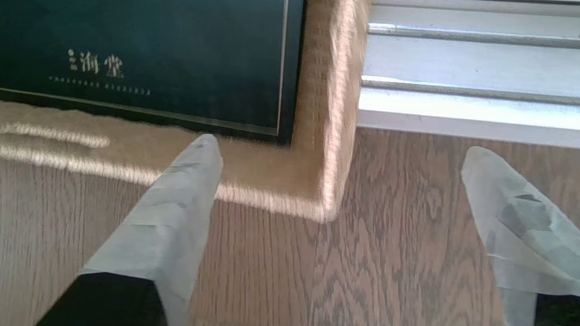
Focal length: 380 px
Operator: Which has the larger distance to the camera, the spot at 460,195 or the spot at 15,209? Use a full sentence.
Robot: Comparing how far the spot at 460,195 and the spot at 15,209 are from the camera, the farther is the spot at 15,209.
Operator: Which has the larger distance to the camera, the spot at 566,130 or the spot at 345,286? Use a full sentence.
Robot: Comparing how far the spot at 566,130 and the spot at 345,286 are from the camera, the farther is the spot at 345,286.
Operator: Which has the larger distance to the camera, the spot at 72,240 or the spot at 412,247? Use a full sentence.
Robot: Comparing how far the spot at 72,240 and the spot at 412,247 are from the camera, the farther is the spot at 72,240.
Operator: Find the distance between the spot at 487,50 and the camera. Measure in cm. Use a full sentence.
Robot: The camera is separated from the spot at 487,50 by 27.9cm.
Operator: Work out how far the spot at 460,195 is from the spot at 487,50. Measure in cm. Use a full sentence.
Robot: Going straight from the spot at 460,195 to the spot at 487,50 covers 14.1cm.
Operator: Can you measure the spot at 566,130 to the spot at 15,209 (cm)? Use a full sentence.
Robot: The estimated distance from the spot at 15,209 to the spot at 566,130 is 56.5cm.
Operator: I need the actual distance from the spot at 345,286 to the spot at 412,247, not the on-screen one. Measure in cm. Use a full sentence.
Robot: Measured in 3D, the distance from the spot at 345,286 to the spot at 412,247 is 7.9cm.
